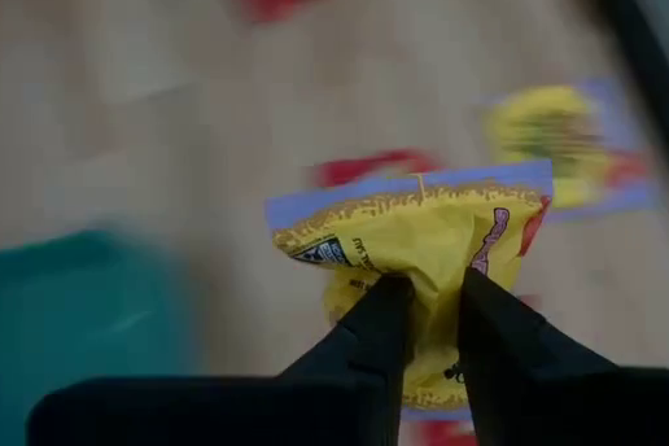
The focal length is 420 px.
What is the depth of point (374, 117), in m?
0.242
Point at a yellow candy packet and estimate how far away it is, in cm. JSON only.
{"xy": [420, 226], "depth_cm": 9.5}
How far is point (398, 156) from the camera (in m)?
0.237
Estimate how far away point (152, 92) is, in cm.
24.3
